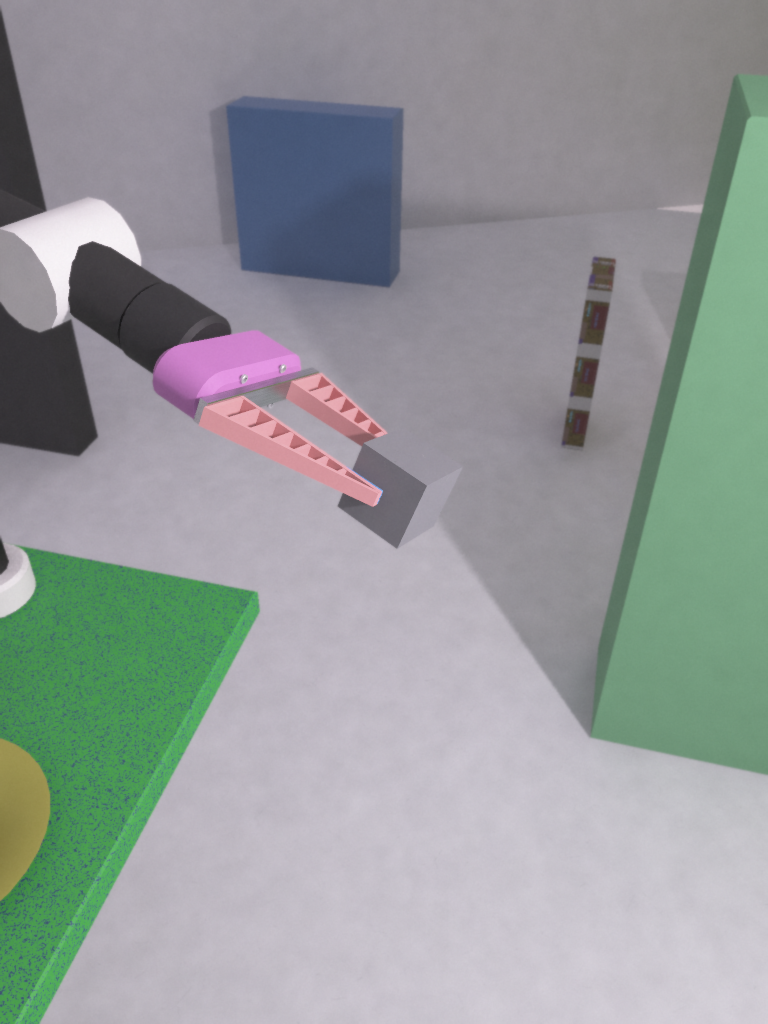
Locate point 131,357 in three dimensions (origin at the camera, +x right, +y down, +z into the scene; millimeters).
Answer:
(-141, -86, 478)

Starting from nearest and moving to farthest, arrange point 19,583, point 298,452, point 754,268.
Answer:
1. point 298,452
2. point 19,583
3. point 754,268

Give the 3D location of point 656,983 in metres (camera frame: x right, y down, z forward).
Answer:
(0.446, 0.772, 1.403)

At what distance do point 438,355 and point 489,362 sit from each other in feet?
0.618

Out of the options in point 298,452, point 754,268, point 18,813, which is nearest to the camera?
point 298,452

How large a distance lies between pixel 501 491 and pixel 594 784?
0.982 meters

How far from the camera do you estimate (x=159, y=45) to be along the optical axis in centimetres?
343.6

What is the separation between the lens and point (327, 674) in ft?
6.295

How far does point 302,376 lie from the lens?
1.592 feet

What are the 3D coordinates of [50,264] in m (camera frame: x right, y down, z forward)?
(-0.182, -0.135, 0.469)

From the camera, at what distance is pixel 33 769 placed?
63.6 centimetres

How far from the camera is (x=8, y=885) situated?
56.5cm

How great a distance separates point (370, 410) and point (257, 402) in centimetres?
237.9

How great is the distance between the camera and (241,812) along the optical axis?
64.65 inches

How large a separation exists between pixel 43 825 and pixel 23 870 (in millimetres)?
34

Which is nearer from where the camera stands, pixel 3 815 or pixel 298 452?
pixel 298 452

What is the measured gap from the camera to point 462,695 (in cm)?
187.6

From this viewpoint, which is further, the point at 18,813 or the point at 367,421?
the point at 18,813

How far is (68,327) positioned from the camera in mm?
2419

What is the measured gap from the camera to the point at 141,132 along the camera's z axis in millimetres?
3607

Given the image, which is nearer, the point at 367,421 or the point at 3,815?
the point at 367,421

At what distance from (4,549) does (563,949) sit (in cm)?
116.5

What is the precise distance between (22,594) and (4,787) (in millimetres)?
206
